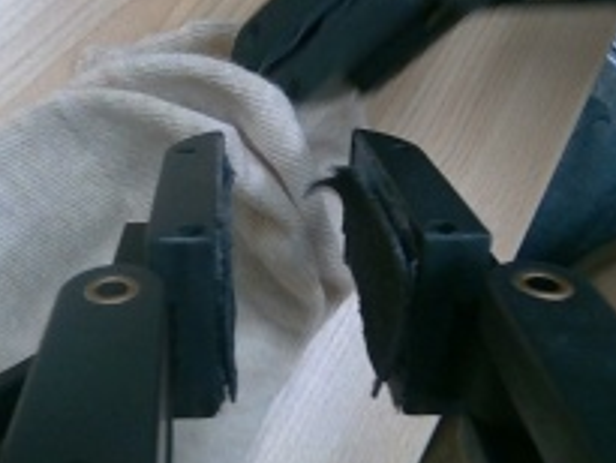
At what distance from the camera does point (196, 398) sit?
0.239ft

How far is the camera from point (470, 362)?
2.91 inches

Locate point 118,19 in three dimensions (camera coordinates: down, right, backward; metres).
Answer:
(-0.053, -0.048, -0.158)

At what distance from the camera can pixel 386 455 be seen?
6.53 inches

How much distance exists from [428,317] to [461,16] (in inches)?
2.34

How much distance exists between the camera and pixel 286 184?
0.347 feet

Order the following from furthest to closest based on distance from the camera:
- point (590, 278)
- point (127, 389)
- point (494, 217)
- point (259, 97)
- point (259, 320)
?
1. point (590, 278)
2. point (494, 217)
3. point (259, 320)
4. point (259, 97)
5. point (127, 389)

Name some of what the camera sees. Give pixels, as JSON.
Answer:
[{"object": "small beige cloth", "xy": [55, 190]}]

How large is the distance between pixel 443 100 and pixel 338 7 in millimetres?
88

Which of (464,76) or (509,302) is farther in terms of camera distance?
(464,76)

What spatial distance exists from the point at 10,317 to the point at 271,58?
68 millimetres

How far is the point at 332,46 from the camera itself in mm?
118

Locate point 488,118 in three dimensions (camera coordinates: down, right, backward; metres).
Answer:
(-0.034, 0.054, -0.202)

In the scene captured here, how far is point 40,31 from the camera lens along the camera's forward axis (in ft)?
0.488

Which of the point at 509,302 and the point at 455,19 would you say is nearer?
the point at 509,302

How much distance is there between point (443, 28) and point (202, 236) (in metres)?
0.065

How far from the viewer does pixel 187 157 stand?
9.0 centimetres

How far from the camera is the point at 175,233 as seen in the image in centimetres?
7.2
